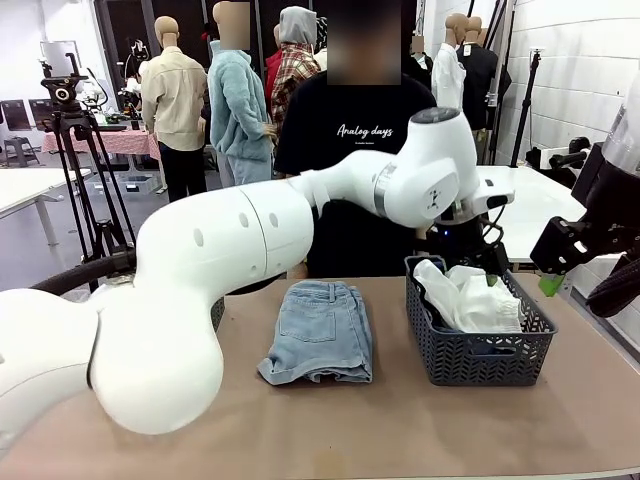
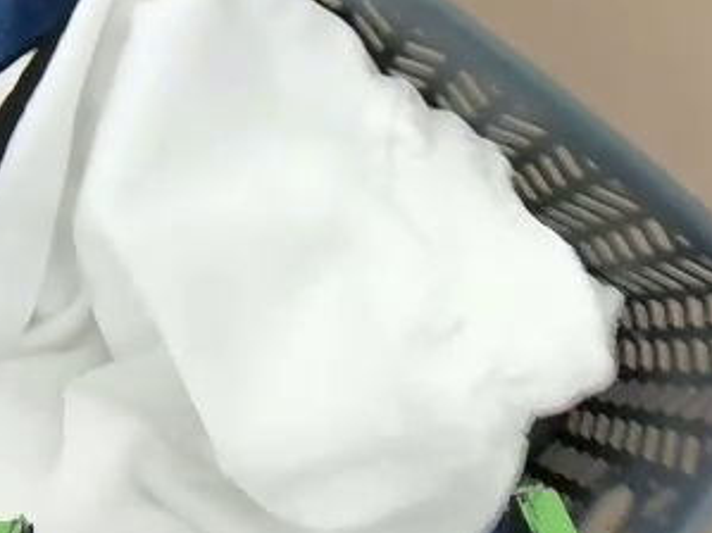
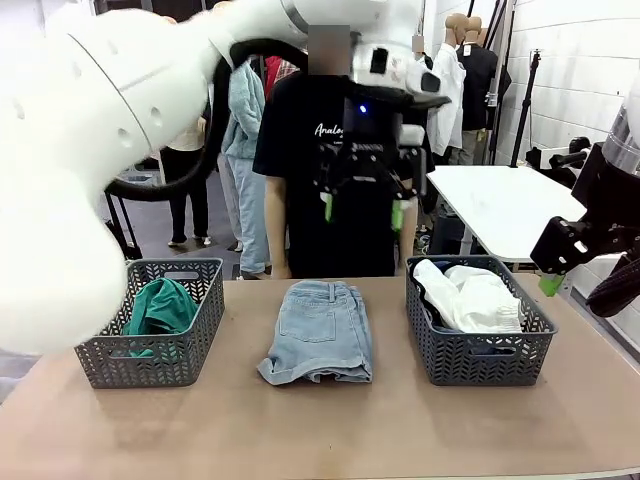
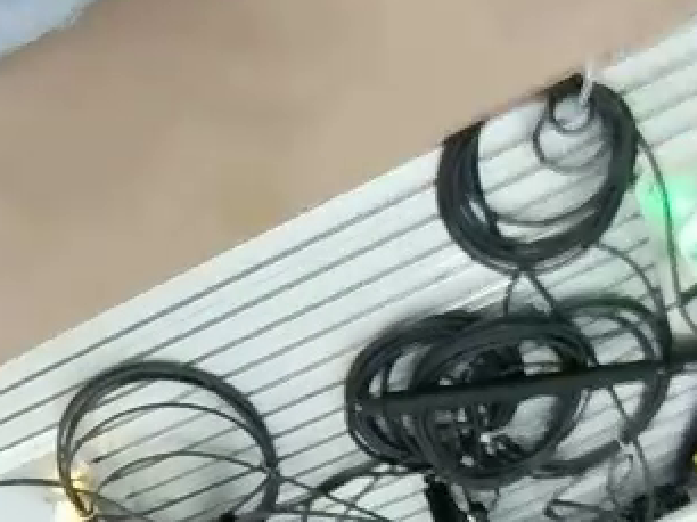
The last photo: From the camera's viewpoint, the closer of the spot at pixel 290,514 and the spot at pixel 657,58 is the spot at pixel 657,58.
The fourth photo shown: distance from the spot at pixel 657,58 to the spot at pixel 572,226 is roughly 16.6 centimeters
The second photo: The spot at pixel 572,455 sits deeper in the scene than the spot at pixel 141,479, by 10.6 centimeters.
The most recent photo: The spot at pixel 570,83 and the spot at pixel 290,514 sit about 51.8 centimeters from each other.
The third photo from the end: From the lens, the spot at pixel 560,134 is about 23.6 centimeters away.
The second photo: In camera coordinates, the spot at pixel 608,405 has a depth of 31.1 centimeters.
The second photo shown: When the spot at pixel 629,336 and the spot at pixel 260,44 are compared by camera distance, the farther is the spot at pixel 629,336.
